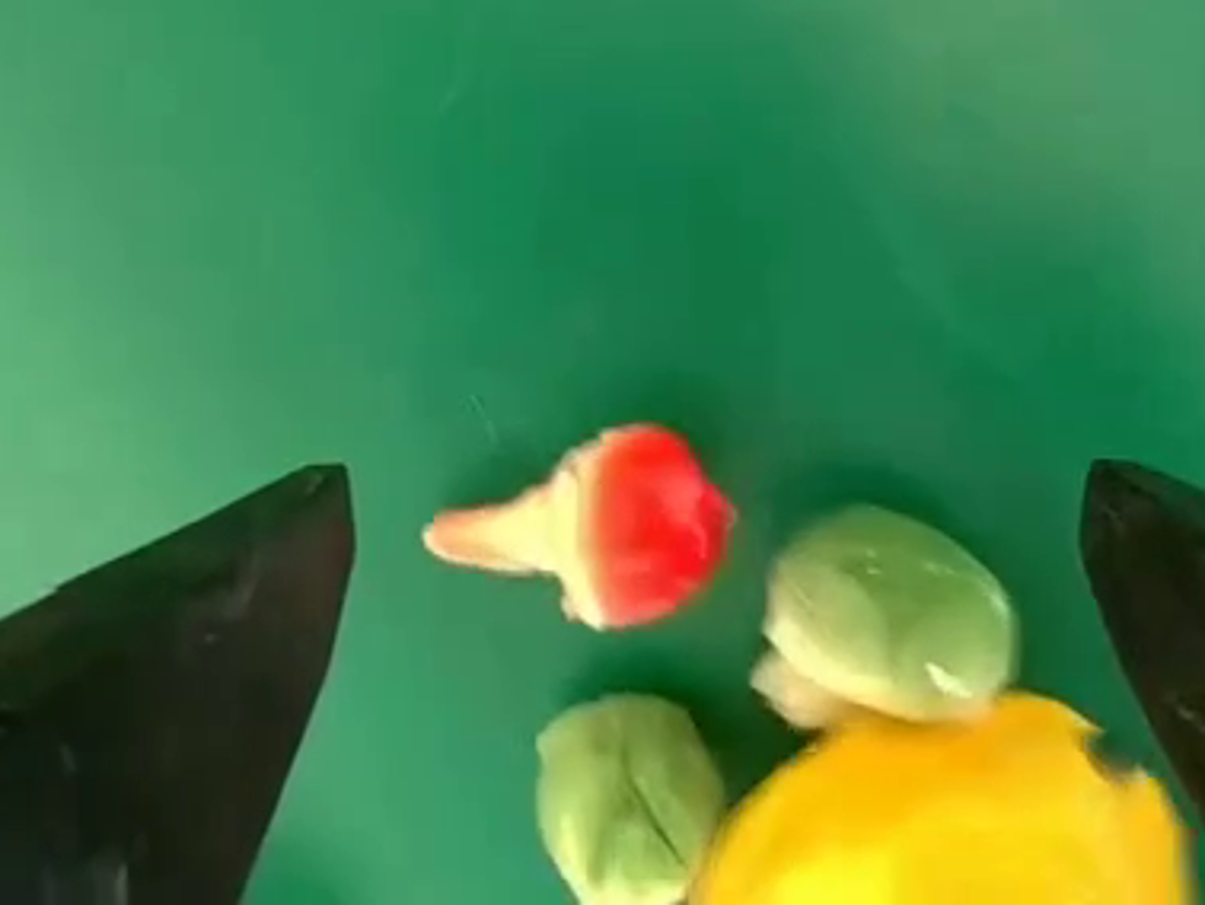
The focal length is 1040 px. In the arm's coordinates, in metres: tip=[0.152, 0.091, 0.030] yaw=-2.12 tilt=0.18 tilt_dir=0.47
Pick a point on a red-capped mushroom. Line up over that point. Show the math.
Red-capped mushroom: at (591, 524)
Where the gripper would land: (749, 408)
Offset right in the image ≈ -0.018 m
Offset up in the image ≈ -0.009 m
Image right, in the arm's axes = (cos(yaw), sin(yaw)) = (cos(-2.12), sin(-2.12)) = (-0.522, -0.853)
Image up, in the arm's axes = (-sin(yaw), cos(yaw)) = (0.853, -0.522)
Move = offset right * image right + offset up * image up = -0.018 * (-0.522, -0.853) + (-0.009) * (0.853, -0.522) = (0.002, 0.020) m
Goal = tip + move = (0.152, 0.091) + (0.002, 0.020) = (0.154, 0.111) m
Length of the move = sqrt(0.002^2 + 0.020^2) = 0.02010 m
Lined up before the move (within 0.02 m)? 0.02010 >= 0.02, so no
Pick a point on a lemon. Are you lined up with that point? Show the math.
Lemon: at (957, 810)
Where the gripper would land: (749, 408)
Offset right in the image ≈ 0.024 m
Offset up in the image ≈ -0.028 m
Image right, in the arm's axes = (cos(yaw), sin(yaw)) = (cos(-2.12), sin(-2.12)) = (-0.522, -0.853)
Image up, in the arm's axes = (-sin(yaw), cos(yaw)) = (0.853, -0.522)
Move = offset right * image right + offset up * image up = 0.024 * (-0.522, -0.853) + (-0.028) * (0.853, -0.522) = (-0.036, -0.006) m
Goal = tip + move = (0.152, 0.091) + (-0.036, -0.006) = (0.116, 0.085) m
Length of the move = sqrt((-0.036)^2 + (-0.006)^2) = 0.036 m
Lined up (within 0.02 m)? 0.036 >= 0.02, so no
